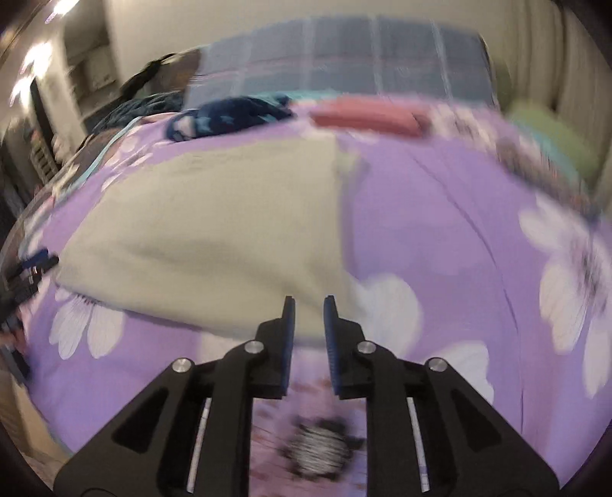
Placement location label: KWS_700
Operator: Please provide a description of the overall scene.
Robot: A bed with a purple floral cover fills most of the view, with a large beige cloth spread across its left side. Towards the far end lie a dark blue patterned cloth and a folded reddish-pink cloth, in front of a blue plaid surface. The two black fingers of a gripper extend into view from the bottom, and part of another dark device is visible at the left edge.
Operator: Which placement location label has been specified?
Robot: KWS_700
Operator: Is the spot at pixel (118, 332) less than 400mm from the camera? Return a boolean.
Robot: true
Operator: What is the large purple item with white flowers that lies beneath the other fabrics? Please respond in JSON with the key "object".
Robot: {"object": "bed cover"}
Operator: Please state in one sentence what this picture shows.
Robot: The picture shows a black two-fingered gripper facing a bed on which a beige piece of fabric and other cloth items are lying.
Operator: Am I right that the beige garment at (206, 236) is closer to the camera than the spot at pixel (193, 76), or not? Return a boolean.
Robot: true
